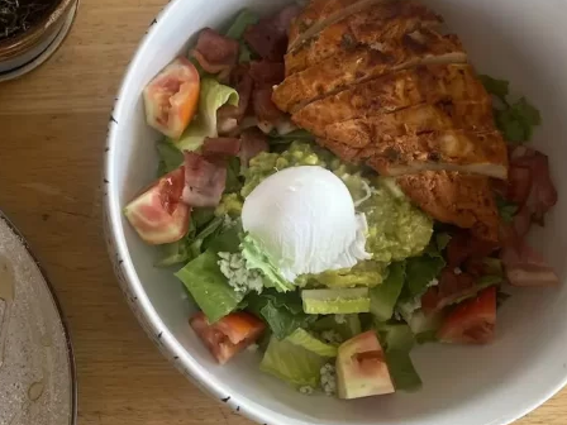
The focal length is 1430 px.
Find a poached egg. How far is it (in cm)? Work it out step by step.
Location: (305, 223)
Endpoints: (252, 191), (368, 258)
Size in pixels = √((368 − 252)² + (258 − 191)²) = 134 px
True size ≈ 6.2 cm
Distance from the camera = focal length × true size ÷ size in pixels = 1430 × 6.2 ÷ 134 = 66.2 cm
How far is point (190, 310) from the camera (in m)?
0.690
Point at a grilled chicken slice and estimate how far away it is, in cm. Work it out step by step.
Location: (395, 96)
Endpoints: (309, 0), (496, 221)
Size in pixels = √((496 − 309)² + (221 − 0)²) = 289 px
True size ≈ 13.5 cm
Distance from the camera = focal length × true size ÷ size in pixels = 1430 × 13.5 ÷ 289 = 66.8 cm
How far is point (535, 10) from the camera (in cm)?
64.5
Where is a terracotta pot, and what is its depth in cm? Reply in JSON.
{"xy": [25, 39], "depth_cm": 65.2}
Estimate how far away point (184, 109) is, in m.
0.672
